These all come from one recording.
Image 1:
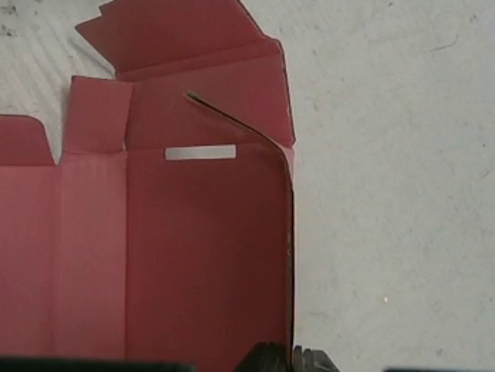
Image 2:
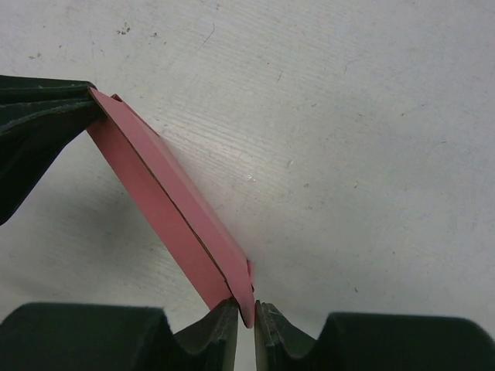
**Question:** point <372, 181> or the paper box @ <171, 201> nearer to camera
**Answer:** The paper box @ <171, 201>

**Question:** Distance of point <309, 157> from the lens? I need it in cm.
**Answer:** ~23.7 centimeters

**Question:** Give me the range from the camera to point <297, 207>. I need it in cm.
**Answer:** ~23.5 centimeters

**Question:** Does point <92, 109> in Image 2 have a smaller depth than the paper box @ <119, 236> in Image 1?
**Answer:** Yep

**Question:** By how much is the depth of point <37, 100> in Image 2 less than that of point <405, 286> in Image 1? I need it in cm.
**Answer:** 13.3 centimeters

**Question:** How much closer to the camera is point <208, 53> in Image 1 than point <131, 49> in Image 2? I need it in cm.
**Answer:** 6.7 centimeters

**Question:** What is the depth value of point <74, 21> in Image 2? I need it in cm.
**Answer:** ~25.2 centimeters

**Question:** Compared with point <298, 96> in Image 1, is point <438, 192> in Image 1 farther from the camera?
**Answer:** Yep

